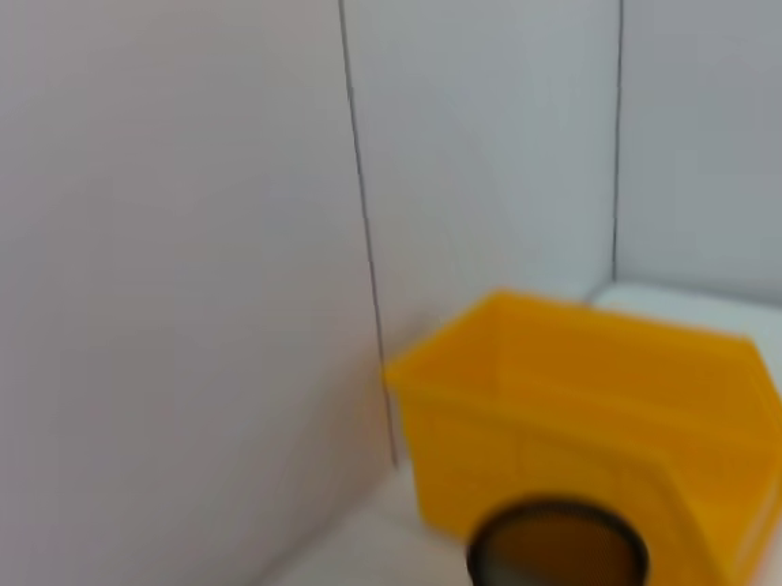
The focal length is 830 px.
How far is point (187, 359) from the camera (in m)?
0.446
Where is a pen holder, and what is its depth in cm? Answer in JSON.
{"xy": [559, 574], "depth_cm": 43.4}
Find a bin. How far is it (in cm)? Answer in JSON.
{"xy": [601, 464], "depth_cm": 44.0}
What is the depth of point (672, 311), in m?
0.828
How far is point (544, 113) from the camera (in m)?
0.723
